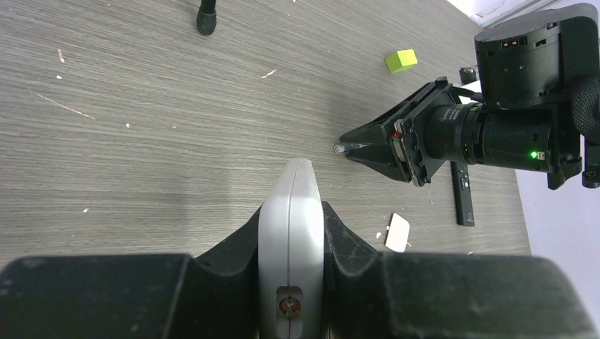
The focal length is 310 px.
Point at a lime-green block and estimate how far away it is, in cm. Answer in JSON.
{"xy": [400, 60], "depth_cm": 46.9}
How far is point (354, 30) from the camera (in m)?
0.457
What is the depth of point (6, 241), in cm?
19.2
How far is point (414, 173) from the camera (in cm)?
31.5
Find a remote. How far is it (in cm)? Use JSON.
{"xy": [465, 219], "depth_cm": 51.6}
